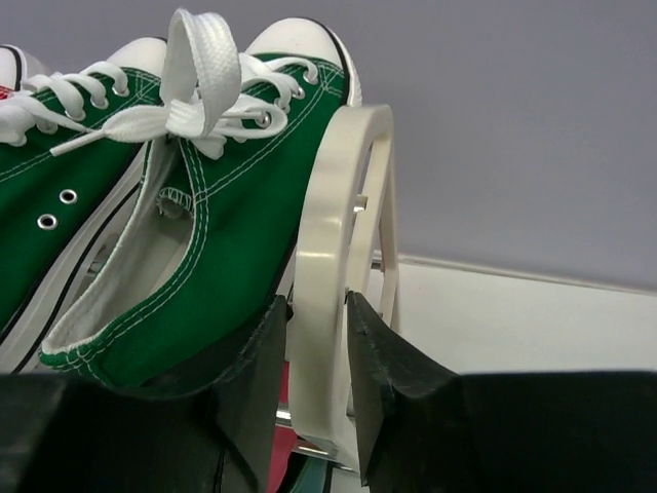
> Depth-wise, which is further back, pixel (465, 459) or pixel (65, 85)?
Pixel (65, 85)
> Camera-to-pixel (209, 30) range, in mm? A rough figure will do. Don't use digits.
One hundred twenty-five millimetres
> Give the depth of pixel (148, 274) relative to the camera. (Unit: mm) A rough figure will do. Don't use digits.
One hundred sixty millimetres
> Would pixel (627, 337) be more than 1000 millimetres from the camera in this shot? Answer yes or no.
No
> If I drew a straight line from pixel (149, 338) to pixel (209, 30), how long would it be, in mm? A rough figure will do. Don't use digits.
One hundred millimetres
